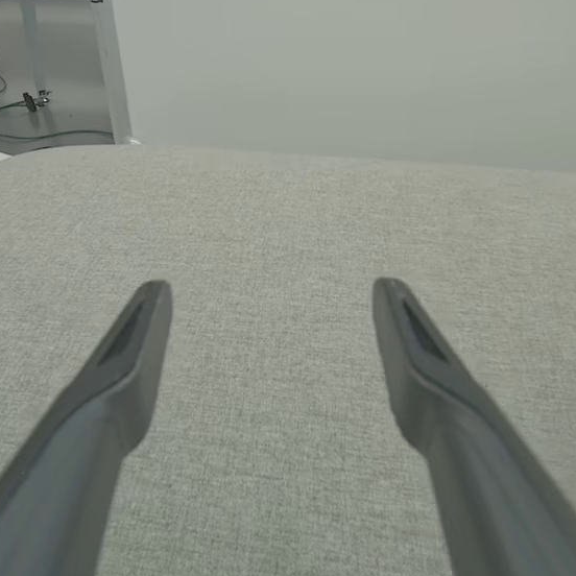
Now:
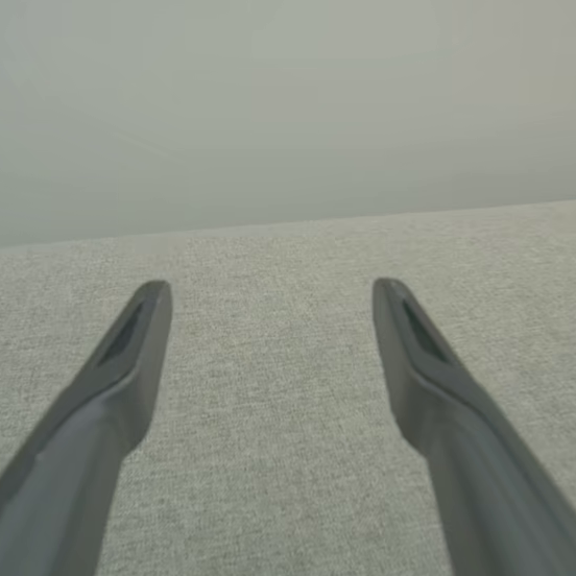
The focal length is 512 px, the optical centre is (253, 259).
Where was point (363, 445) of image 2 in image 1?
out of view
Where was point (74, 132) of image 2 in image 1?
[356, 73]
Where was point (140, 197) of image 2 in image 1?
[395, 137]
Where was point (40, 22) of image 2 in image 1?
out of view
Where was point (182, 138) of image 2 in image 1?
[447, 88]
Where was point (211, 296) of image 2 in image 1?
[502, 205]
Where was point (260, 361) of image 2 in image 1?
[548, 250]
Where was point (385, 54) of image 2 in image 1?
out of view
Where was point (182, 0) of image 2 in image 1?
out of view
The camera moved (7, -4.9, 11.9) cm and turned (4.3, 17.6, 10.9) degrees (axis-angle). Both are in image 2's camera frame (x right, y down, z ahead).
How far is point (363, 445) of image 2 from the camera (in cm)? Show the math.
Match in image 1: out of view, so can't triangulate
Depth by eye ≈ 18.3 cm
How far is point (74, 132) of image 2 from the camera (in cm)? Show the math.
Match in image 1: (356, 73)
Lens distortion: small
Without the rotation = (356, 73) rotated by (-4.3, -17.6, -10.9) degrees = (165, 115)
Parallax in x = 165 - 74 = 91 px
Pixels from centre = 165 - 253 = -88 px
Depth = (focal length · move right - pixels from centre · move ahead) / parallax = (512 · 7 - (-88) · 11.9) / 91 = (3584 - (-1047.2)) / 91 = 4631.2 / 91 = 50.9 cm
